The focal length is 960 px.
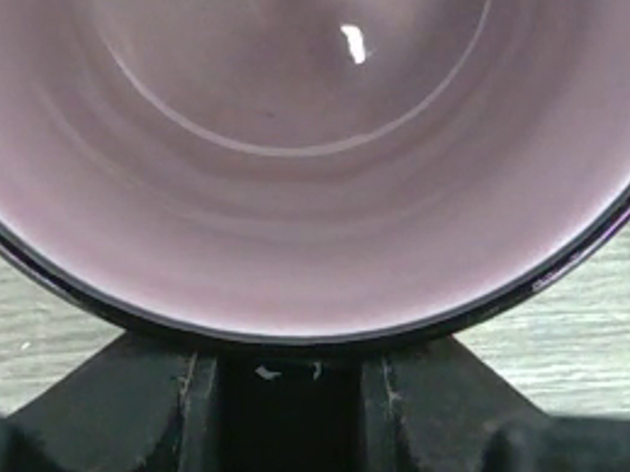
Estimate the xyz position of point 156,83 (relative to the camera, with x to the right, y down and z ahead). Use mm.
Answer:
(-21, -20, 124)

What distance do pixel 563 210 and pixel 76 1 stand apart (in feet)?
0.212

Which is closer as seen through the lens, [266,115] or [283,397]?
[283,397]

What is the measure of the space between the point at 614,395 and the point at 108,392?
0.156 meters

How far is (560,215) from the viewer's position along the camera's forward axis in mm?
94

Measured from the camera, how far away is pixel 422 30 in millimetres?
128

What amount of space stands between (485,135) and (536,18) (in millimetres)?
16

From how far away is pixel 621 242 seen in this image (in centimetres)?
20.9

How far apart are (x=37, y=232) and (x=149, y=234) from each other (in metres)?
0.014

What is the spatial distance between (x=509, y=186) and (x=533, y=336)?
117mm

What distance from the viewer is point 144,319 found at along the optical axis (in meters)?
0.095

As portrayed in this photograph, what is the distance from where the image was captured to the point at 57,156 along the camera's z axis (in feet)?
0.339

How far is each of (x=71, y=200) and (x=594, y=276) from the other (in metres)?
0.141

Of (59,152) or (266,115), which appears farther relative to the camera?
(266,115)

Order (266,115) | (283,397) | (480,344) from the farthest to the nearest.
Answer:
1. (480,344)
2. (266,115)
3. (283,397)

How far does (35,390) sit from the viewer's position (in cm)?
20.9

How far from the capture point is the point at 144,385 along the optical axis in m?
0.089

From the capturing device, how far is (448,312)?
0.094 m

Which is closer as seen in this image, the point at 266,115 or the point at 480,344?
the point at 266,115

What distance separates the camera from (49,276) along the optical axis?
0.092 meters

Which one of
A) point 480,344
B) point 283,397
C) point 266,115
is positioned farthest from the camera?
point 480,344

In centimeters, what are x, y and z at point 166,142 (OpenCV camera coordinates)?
(-1.9, -1.2, 12.1)

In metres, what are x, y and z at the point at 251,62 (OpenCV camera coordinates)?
(-0.009, -0.024, 0.128)
